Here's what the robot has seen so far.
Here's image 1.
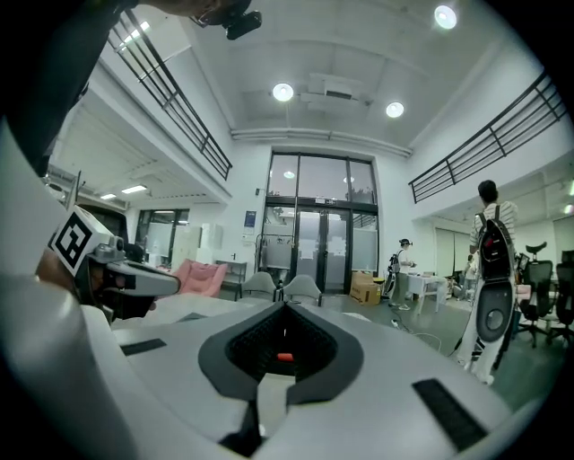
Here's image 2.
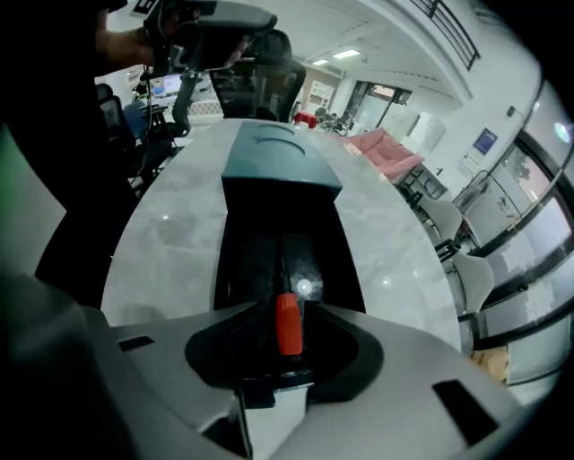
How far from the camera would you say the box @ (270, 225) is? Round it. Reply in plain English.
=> Estimated at 0.2 m.
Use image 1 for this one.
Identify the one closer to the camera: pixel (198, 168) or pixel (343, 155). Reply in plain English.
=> Pixel (198, 168) is closer to the camera.
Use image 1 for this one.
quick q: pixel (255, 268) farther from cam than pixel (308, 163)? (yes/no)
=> no
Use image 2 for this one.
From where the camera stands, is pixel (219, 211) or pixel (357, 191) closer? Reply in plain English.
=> It looks like pixel (219, 211) is nearer.
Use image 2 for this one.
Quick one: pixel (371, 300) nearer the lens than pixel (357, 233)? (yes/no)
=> yes
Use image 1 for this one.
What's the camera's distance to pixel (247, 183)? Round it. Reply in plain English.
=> Looks like 3.8 m.
